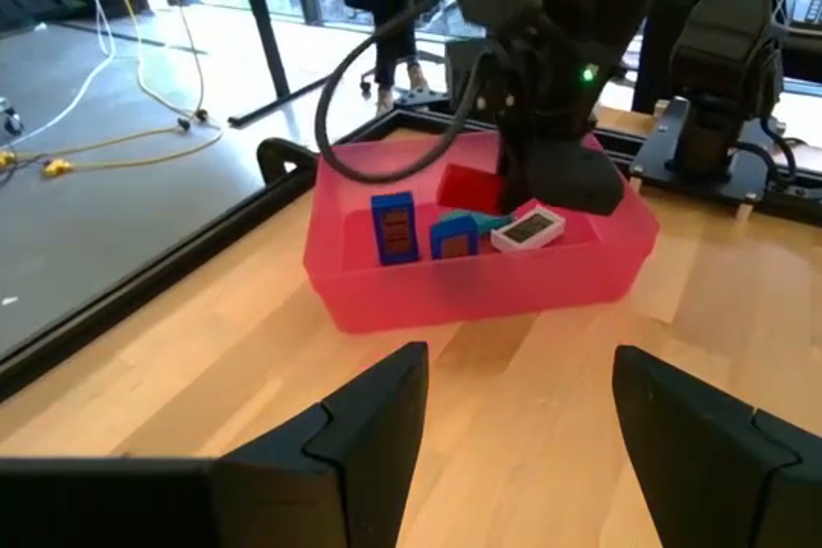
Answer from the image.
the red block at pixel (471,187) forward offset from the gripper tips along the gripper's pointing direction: 0.31 metres
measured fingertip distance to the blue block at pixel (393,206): 0.30 metres
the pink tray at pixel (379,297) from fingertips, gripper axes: Left 0.08 metres; down 0.07 metres; forward 0.22 metres
